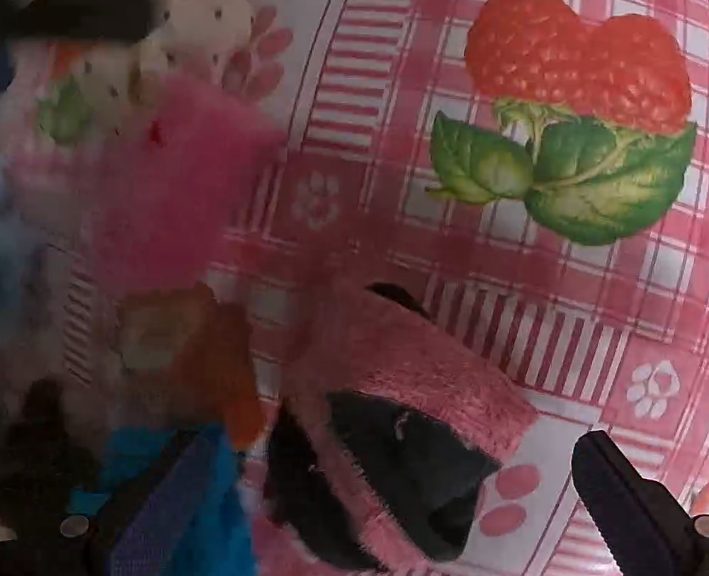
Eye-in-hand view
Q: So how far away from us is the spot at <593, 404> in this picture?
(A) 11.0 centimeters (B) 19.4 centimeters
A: (A)
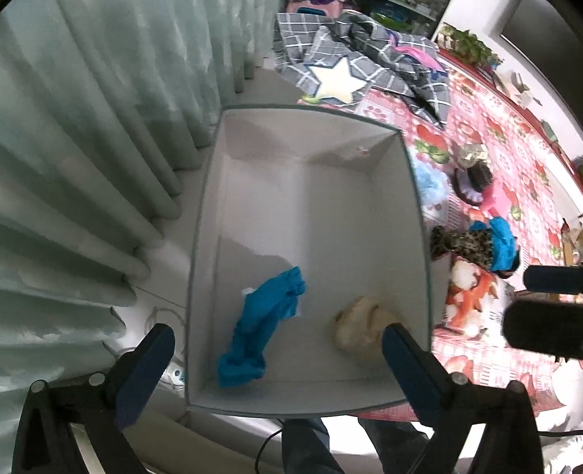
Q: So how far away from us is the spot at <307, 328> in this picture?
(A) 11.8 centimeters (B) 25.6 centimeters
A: (B)
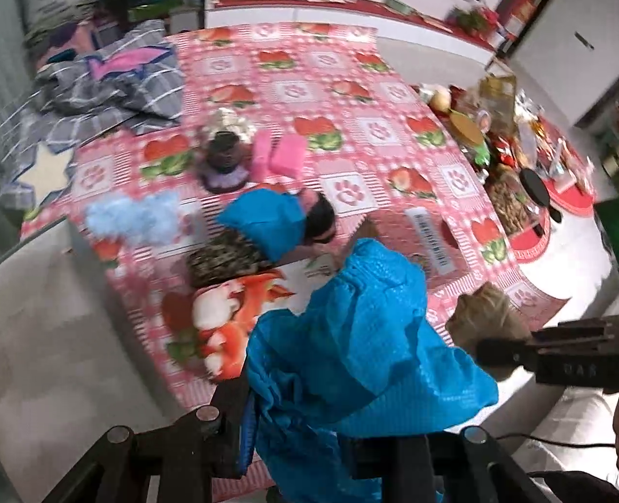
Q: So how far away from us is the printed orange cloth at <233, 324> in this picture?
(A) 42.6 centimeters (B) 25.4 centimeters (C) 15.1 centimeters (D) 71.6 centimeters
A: (B)
